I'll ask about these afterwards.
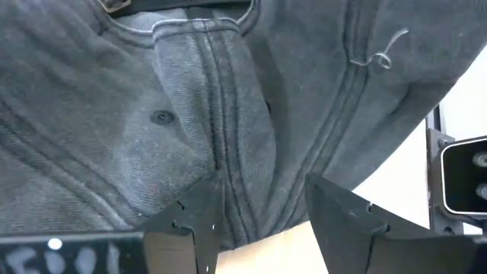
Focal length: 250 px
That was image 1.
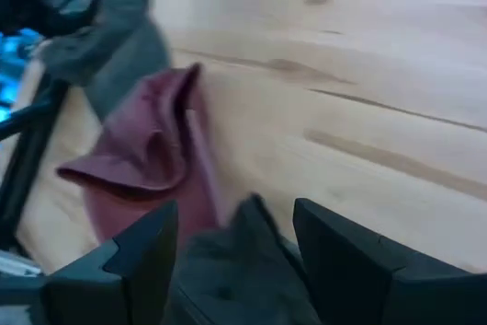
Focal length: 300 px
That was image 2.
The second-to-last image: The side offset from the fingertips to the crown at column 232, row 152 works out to 1.8 cm to the left.
